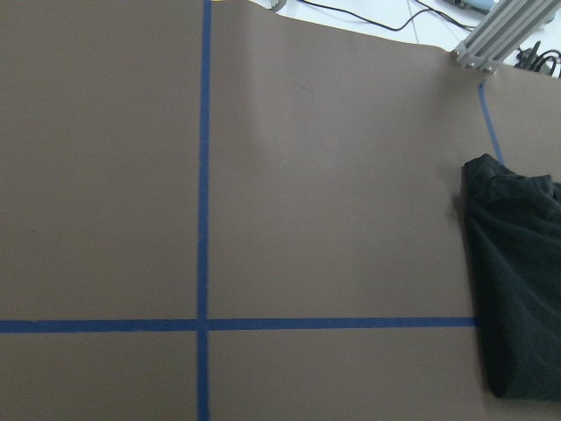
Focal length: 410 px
1. Work out which of the surface at [490, 130] and the surface at [435, 207] is closer to the camera.
The surface at [435, 207]
2. Distance of the surface at [496, 321] from camera < 70 centimeters? (yes/no)
Yes
3. Of the surface at [491, 82] and the surface at [242, 289], which sits deeper in the scene?
The surface at [491, 82]
4. How distant is the surface at [496, 321] from the surface at [435, 207]?
14.1 centimeters
5. Find the depth of the surface at [515, 123].
59.6 centimeters
6. At what distance from the camera does the surface at [127, 198] appear?
38.4 centimeters
